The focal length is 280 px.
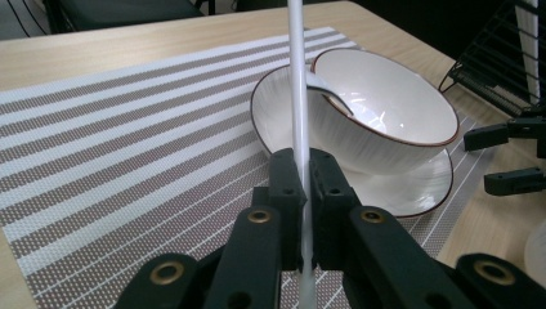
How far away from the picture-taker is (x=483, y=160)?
1.033 feet

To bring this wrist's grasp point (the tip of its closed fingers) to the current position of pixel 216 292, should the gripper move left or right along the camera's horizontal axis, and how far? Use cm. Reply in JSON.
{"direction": "left", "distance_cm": 1.9}

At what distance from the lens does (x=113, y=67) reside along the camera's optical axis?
0.852ft

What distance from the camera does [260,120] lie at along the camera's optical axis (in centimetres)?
23.0

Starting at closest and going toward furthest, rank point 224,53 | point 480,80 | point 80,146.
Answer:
1. point 80,146
2. point 224,53
3. point 480,80

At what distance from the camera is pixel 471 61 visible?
1.275 ft

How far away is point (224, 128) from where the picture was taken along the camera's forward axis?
243 millimetres

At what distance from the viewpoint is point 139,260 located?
0.157 metres

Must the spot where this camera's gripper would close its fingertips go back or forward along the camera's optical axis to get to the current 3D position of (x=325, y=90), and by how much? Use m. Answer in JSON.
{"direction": "forward", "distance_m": 0.054}

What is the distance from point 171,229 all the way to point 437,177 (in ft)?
0.694

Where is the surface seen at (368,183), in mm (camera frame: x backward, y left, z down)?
(-233, -79, 24)

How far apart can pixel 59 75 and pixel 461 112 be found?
46.2cm

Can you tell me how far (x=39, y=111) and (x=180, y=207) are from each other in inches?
5.26

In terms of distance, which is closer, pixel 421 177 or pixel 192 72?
pixel 421 177

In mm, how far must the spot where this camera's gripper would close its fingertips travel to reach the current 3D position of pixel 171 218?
104

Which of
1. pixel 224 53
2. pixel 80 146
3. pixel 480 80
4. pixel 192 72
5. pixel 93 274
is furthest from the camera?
pixel 480 80

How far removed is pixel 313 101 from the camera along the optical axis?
0.192m

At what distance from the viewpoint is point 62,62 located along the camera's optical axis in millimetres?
247

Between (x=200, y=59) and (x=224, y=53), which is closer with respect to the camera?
(x=200, y=59)

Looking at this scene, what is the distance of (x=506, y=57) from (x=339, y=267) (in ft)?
1.401

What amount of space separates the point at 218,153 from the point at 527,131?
1.016ft

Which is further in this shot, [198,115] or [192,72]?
[192,72]

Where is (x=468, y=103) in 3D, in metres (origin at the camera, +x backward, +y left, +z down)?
(-0.405, -0.284, -0.074)

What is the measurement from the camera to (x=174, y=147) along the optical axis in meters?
0.216

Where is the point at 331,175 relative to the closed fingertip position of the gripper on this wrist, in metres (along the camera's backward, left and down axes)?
(0.026, -0.009, -0.001)

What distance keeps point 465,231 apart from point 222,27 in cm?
35.3

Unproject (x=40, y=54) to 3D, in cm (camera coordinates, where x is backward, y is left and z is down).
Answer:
(-24.6, 20.7, -8.9)
